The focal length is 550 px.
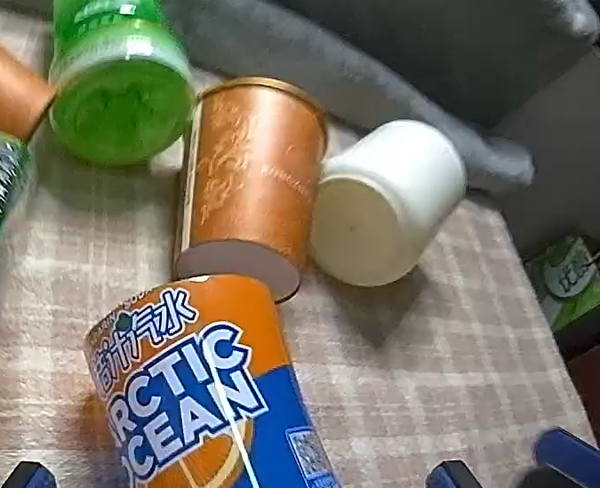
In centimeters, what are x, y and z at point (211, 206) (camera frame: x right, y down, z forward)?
(-3.4, -1.5, 20.8)

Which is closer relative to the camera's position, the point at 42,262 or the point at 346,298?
the point at 42,262

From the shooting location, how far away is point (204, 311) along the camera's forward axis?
0.484ft

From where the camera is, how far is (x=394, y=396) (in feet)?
0.890

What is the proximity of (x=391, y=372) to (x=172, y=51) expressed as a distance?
192mm

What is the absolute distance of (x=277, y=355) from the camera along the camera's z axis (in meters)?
0.155

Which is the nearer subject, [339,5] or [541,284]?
[339,5]

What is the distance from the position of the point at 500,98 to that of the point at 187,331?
455mm

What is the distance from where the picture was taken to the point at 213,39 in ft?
1.094

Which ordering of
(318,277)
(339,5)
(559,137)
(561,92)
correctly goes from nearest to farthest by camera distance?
(318,277), (339,5), (561,92), (559,137)

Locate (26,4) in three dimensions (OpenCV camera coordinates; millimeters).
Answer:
(-155, -148, 272)

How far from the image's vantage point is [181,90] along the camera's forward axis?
22.6cm

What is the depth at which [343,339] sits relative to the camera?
0.900 ft

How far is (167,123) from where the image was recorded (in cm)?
23.8

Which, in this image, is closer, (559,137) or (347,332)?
(347,332)

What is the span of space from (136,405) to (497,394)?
0.870 feet

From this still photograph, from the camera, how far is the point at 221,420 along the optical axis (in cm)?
13.4

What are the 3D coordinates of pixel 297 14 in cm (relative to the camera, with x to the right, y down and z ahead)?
(0.1, -17.2, 38.4)

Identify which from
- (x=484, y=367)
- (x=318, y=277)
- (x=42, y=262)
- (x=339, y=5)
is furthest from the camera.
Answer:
(x=339, y=5)

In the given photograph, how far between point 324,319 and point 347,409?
0.160ft

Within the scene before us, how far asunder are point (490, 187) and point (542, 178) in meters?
0.185

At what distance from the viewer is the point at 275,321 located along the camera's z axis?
164 millimetres

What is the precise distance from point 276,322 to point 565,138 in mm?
531
